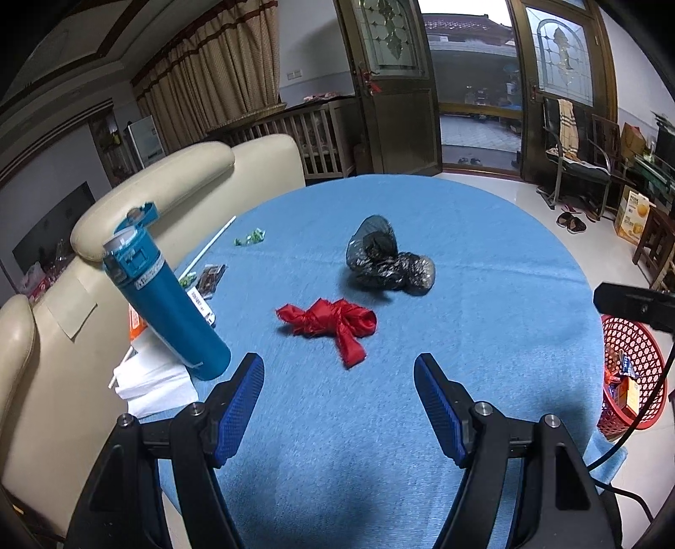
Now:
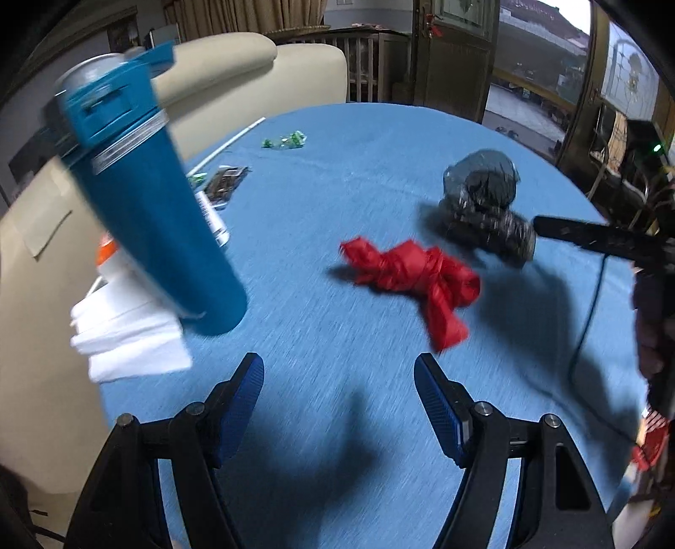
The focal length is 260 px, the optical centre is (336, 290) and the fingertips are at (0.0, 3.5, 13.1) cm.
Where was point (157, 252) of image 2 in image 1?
[170, 329]
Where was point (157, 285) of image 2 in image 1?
[172, 349]
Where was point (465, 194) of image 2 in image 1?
[362, 254]
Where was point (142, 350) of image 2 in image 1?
[165, 392]
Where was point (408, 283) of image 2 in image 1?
[323, 327]
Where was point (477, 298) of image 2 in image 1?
[377, 326]
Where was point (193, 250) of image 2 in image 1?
[191, 325]
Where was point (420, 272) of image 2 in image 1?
[327, 318]
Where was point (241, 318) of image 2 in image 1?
[227, 366]
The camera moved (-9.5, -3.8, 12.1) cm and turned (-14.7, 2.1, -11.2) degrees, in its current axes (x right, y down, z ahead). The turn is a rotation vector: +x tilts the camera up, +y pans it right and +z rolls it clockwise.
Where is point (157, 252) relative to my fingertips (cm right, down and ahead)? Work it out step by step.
In image 1: (170, 329)
Lens distortion: too large to triangulate
Depth: about 12.8 cm
Right of the camera: about -10.8 cm
Down from the camera: about -2.3 cm
Offset = (right, down, depth) - fingertips = (-10.8, -2.3, 12.8) - (0.0, 3.5, 13.1) = (-10.8, -5.8, -0.3) cm
Between the fingers? no
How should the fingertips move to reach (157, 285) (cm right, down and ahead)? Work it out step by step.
In image 1: (172, 349)
Lens distortion: too large to triangulate
Depth: about 14.9 cm
Right of the camera: about -12.4 cm
Down from the camera: about -0.3 cm
Offset = (right, down, depth) - fingertips = (-12.4, -0.3, 14.9) - (0.0, 3.5, 13.1) = (-12.4, -3.8, 1.8) cm
Between the fingers? no
